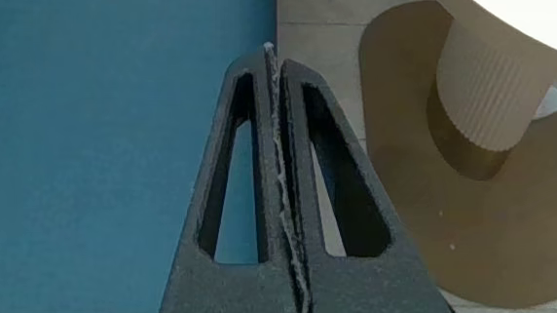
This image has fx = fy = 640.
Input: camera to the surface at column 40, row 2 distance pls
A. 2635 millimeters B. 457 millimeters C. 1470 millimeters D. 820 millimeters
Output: D. 820 millimeters
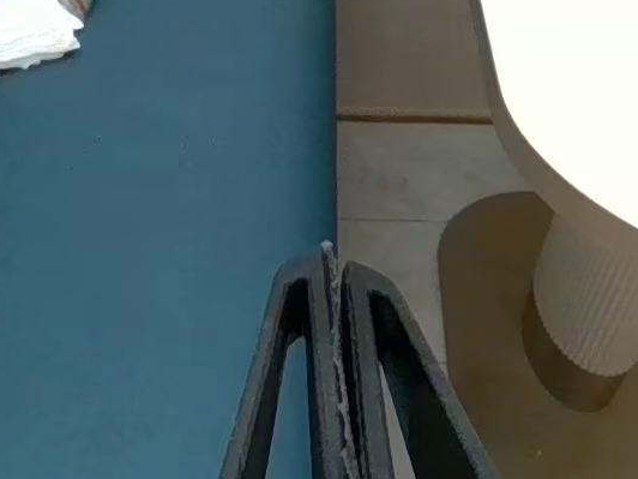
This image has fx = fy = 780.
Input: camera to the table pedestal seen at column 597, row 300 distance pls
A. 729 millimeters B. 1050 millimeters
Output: B. 1050 millimeters
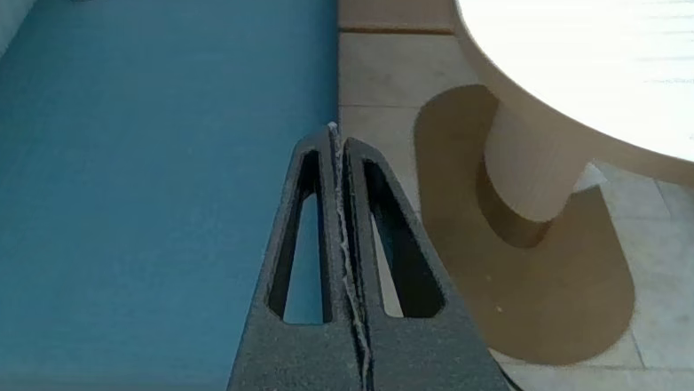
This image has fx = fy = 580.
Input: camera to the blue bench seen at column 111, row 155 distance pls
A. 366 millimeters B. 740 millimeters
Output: B. 740 millimeters
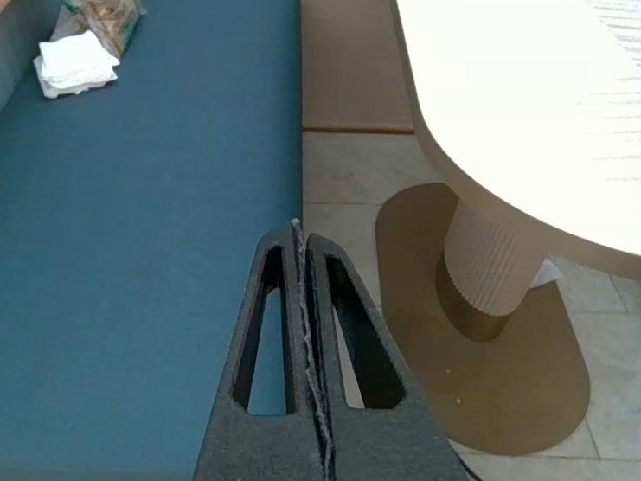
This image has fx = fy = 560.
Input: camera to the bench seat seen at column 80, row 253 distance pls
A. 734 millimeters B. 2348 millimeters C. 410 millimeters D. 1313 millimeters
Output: A. 734 millimeters
